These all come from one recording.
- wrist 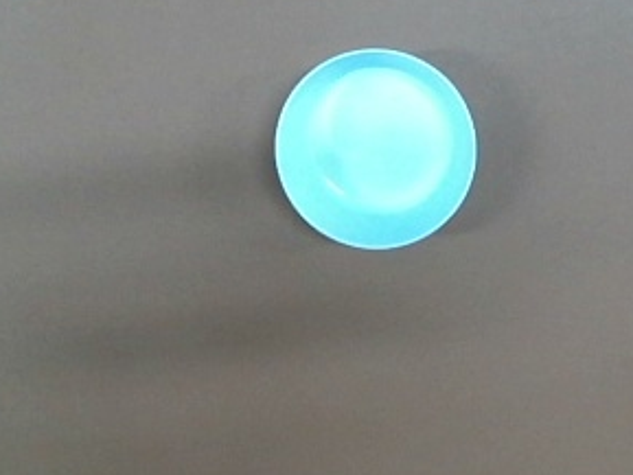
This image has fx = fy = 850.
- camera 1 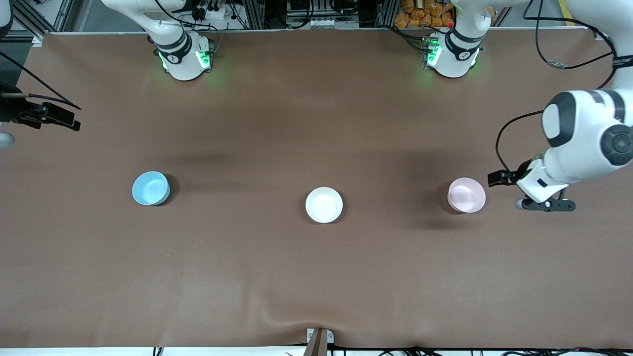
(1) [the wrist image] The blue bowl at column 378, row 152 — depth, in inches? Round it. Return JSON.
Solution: {"answer_in": 22}
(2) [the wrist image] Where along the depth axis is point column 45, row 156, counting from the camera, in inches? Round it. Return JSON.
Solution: {"answer_in": 23}
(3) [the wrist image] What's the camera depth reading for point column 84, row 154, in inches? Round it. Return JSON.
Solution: {"answer_in": 23}
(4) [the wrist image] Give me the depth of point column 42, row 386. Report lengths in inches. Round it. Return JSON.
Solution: {"answer_in": 25}
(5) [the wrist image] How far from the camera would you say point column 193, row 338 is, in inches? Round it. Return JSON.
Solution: {"answer_in": 24}
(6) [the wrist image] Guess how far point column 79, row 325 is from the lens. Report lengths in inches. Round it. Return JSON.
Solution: {"answer_in": 24}
